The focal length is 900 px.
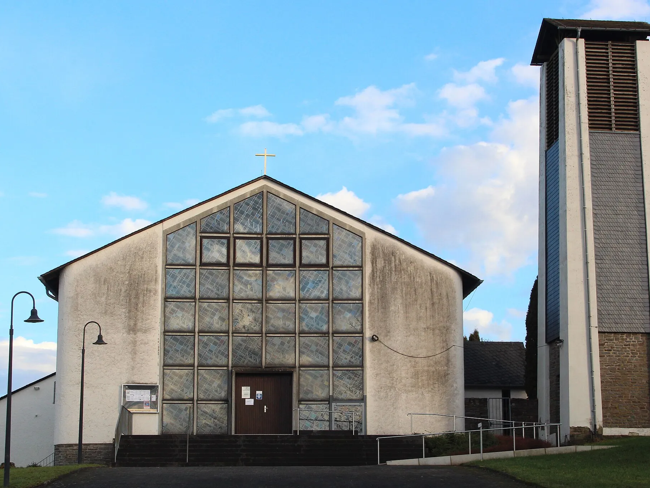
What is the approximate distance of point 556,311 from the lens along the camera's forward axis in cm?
2779

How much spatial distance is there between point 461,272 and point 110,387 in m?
11.3

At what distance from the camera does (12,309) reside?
63.4 ft

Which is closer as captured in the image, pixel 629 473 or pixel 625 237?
pixel 629 473

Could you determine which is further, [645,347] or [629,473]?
[645,347]

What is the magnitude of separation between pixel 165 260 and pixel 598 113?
1416 cm

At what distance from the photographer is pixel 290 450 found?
79.3ft

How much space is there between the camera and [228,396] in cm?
2715

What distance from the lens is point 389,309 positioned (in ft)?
91.5

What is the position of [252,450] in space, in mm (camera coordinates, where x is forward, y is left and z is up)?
(24119, 1926, -5499)

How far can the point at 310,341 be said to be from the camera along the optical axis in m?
27.8

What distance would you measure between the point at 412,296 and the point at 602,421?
6.64 meters

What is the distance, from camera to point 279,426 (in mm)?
27147

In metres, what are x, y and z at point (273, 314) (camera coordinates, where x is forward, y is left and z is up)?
(27.88, 1.59, -2.18)

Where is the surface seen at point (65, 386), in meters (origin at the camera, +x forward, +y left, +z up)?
(26.91, 7.72, -4.23)

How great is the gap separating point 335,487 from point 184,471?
15.5ft

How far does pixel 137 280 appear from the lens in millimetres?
27637

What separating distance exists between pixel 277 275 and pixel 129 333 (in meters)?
4.80

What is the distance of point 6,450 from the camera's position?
61.4 ft

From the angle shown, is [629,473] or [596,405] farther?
[596,405]

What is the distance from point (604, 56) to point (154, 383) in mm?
17096
